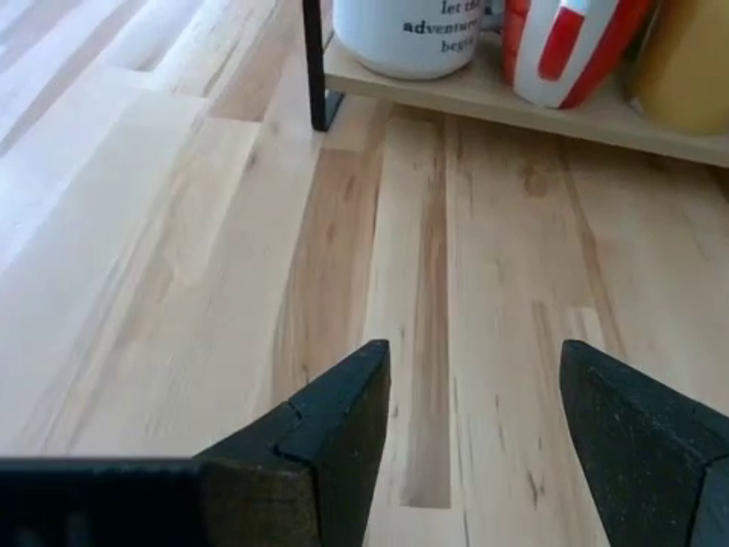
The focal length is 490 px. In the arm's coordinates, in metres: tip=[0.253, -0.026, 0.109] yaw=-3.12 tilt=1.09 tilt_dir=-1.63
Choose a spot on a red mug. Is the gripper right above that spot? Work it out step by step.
Red mug: pixel (567, 37)
Spot straight below the gripper: (418, 525)
Error right in the image ≈ 0.061 m
Error up in the image ≈ 0.209 m
Image right, in the arm's axes = (cos(yaw), sin(yaw)) = (cos(-3.12), sin(-3.12)) = (-1.000, -0.022)
Image up, in the arm's axes = (-sin(yaw), cos(yaw)) = (0.022, -1.000)
Move = error right × image right + error up × image up = 0.061 × (-1.000, -0.022) + 0.209 × (0.022, -1.000) = (-0.056, -0.210) m
New position = tip + move = (0.253, -0.026) + (-0.056, -0.210) = (0.197, -0.236) m
Length of the move = √((-0.056)² + (-0.210)²) = 0.217 m
Lined up (within 0.02 m)? 0.217 ≥ 0.02, so no
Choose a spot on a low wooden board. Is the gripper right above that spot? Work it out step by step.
Low wooden board: pixel (473, 93)
Spot straight below the gripper: (418, 525)
Error right in the image ≈ 0.025 m
Error up in the image ≈ 0.258 m
Image right, in the arm's axes = (cos(yaw), sin(yaw)) = (cos(-3.12), sin(-3.12)) = (-1.000, -0.022)
Image up, in the arm's axes = (-sin(yaw), cos(yaw)) = (0.022, -1.000)
Move = error right × image right + error up × image up = 0.025 × (-1.000, -0.022) + 0.258 × (0.022, -1.000) = (-0.019, -0.259) m
New position = tip + move = (0.253, -0.026) + (-0.019, -0.259) = (0.234, -0.285) m
Length of the move = √((-0.019)² + (-0.259)²) = 0.260 m
Lined up (within 0.02 m)? 0.260 ≥ 0.02, so no
